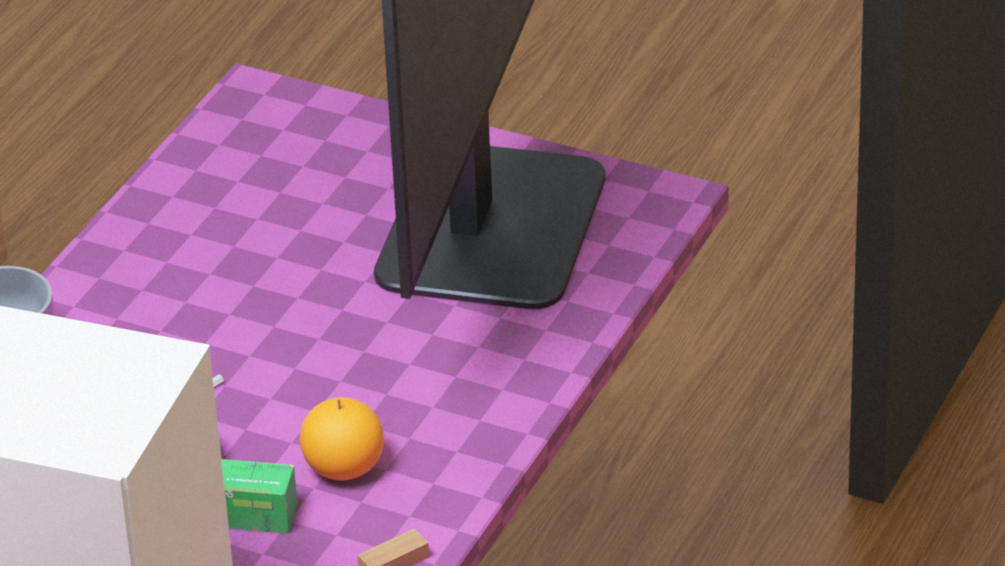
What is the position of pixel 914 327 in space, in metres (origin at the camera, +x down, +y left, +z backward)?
(0.051, -0.472, -4.233)

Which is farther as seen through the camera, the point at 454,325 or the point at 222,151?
the point at 222,151

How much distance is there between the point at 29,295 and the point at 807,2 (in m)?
2.20

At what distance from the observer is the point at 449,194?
10.121 ft

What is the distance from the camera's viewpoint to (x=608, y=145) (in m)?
4.89

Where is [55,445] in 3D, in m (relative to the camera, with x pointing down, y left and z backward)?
(0.116, 0.319, -2.633)

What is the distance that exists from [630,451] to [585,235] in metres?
1.15

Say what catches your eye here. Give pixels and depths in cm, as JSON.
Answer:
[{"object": "monitor", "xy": [451, 158], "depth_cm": 308.0}]

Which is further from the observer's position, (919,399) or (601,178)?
(919,399)

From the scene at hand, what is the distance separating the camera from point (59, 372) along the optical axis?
8.855 feet

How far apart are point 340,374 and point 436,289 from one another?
0.13 metres

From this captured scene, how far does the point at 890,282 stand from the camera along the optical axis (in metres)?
4.10

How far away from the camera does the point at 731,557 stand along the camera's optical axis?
4.24 metres

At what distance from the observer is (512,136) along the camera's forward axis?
339.7 cm

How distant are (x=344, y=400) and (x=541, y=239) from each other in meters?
0.33

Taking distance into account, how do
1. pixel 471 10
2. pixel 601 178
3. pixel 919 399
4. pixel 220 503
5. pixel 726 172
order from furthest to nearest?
pixel 726 172
pixel 919 399
pixel 601 178
pixel 471 10
pixel 220 503

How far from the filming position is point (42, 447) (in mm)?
2632

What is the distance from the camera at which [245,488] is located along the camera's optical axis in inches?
116.26
